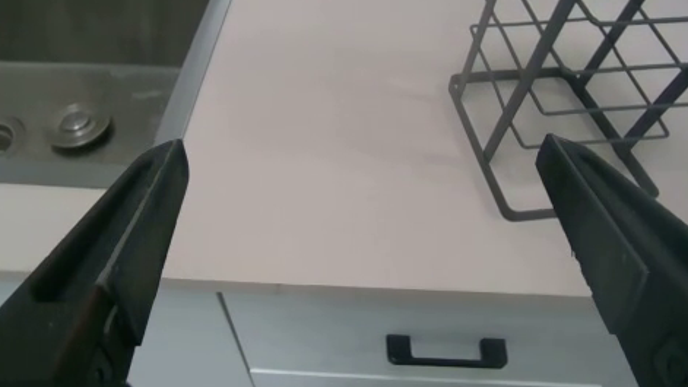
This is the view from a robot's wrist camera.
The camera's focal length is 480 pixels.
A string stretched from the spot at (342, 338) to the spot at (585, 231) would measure 28.6 cm.
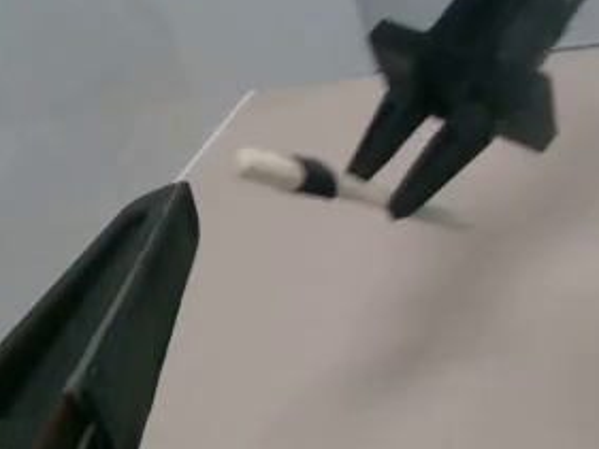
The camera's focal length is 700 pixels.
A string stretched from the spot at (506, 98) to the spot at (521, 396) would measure 22.6 cm.
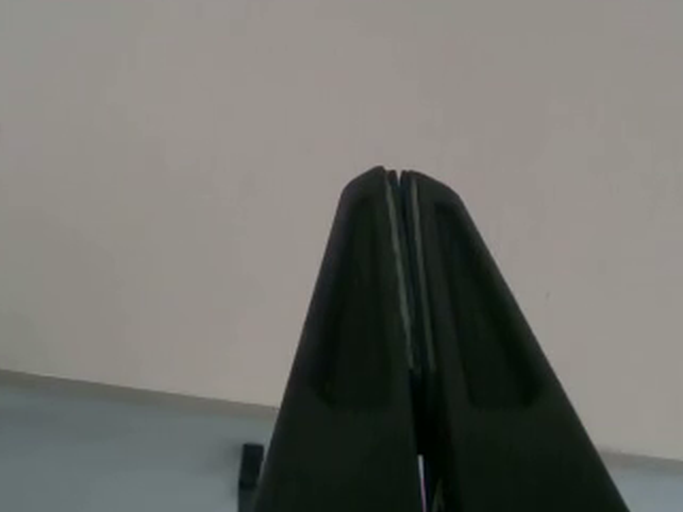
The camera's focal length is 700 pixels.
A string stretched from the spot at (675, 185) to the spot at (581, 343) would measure 12.9 cm.
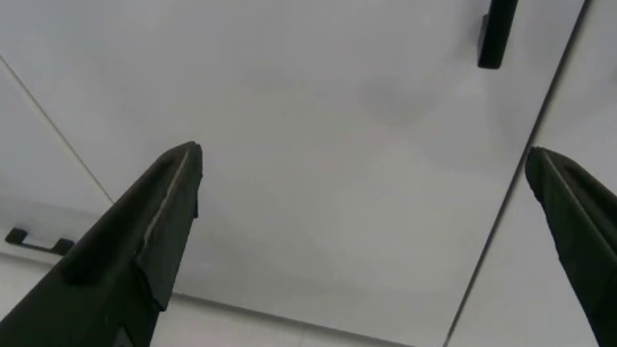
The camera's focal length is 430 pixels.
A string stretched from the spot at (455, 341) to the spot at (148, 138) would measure 41.9 cm.
